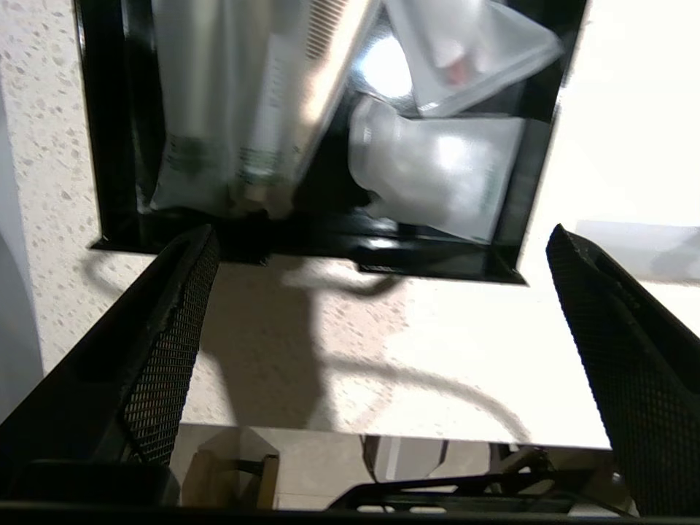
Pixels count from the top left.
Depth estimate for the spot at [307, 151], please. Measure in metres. 0.245 m
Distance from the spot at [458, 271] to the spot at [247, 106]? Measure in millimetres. 131 mm
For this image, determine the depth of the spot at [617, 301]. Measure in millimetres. 93 mm
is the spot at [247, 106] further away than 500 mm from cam no
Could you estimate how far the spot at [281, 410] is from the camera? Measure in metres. 0.318 m
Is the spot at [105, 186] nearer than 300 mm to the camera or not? yes
